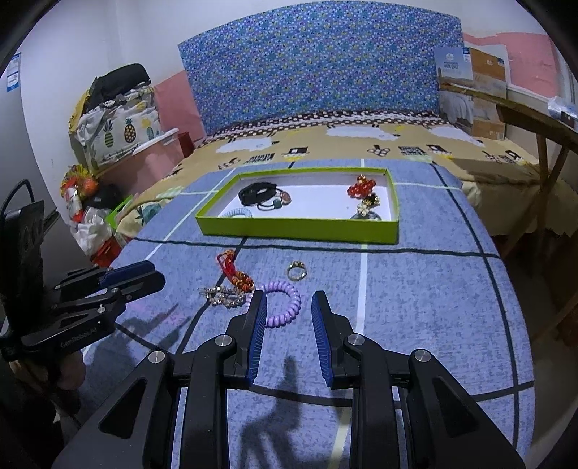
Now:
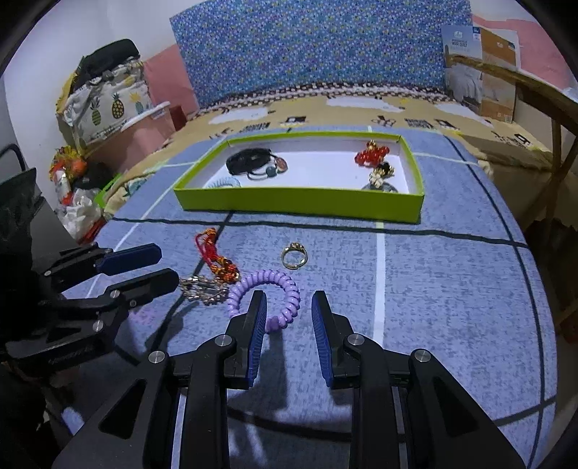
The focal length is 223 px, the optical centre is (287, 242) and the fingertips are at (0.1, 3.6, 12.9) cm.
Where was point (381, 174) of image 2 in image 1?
[368, 204]
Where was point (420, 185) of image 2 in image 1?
[397, 214]
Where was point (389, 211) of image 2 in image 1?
[372, 235]
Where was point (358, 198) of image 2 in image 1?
[347, 225]
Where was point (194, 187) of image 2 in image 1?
[212, 215]
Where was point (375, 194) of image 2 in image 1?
[361, 222]
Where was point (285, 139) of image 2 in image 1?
[289, 174]
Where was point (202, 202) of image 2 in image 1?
[220, 228]
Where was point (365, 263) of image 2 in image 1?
[351, 275]
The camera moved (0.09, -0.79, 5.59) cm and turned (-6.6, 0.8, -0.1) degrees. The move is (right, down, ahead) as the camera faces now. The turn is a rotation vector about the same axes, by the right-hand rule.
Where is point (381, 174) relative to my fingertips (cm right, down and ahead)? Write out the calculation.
Same point in image 1: (368, 204)
Lens distortion: too large to triangulate
Depth by eye ~ 23.3 cm
Right of the camera ~ 10.9 cm
Down from the camera ~ -7.9 cm
Offset = (right, down, depth) - fingertips = (10.9, -7.9, 23.3) - (0.1, 3.6, 12.9) = (10.8, -11.5, 10.4) cm
Is that point where the fingertips would close? no
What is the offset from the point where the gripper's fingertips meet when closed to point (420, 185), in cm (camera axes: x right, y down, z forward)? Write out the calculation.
Same point in image 1: (397, 214)
Lens distortion: too large to triangulate
Depth by eye ~ 17.4 cm
Right of the camera ~ 12.3 cm
Down from the camera ~ -5.2 cm
Offset = (right, down, depth) - fingertips = (12.3, -5.2, 17.4) - (0.1, 3.6, 12.9) = (12.2, -8.8, 4.5) cm
Is that point where the fingertips would close? no
